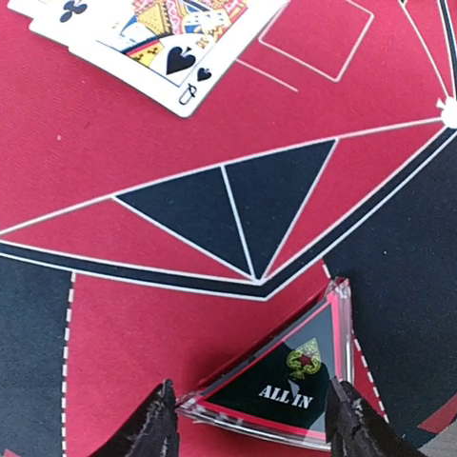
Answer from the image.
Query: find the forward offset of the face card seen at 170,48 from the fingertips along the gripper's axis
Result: 6.2 cm
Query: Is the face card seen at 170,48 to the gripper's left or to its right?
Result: left
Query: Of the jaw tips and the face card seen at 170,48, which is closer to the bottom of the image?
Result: the jaw tips
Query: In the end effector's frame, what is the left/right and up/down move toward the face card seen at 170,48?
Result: left 3.1 cm, then up 10.5 cm
